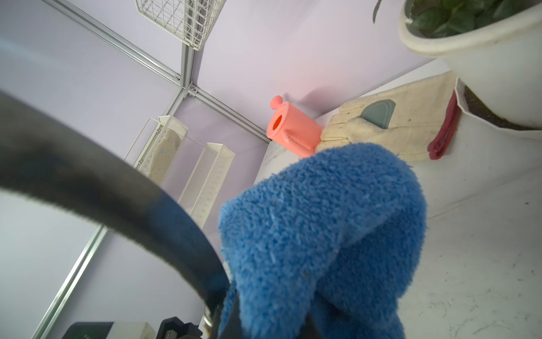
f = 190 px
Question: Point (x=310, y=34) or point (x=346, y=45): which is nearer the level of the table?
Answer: Point (x=346, y=45)

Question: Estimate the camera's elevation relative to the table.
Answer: 261 mm

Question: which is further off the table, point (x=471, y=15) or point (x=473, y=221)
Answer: Point (x=471, y=15)

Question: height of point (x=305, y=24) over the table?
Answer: 161 mm

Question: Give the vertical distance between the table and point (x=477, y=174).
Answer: 0 mm

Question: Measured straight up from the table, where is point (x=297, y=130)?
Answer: 57 mm

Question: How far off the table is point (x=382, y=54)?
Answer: 28 mm

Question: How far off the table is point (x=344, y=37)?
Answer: 97 mm

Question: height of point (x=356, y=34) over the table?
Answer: 86 mm

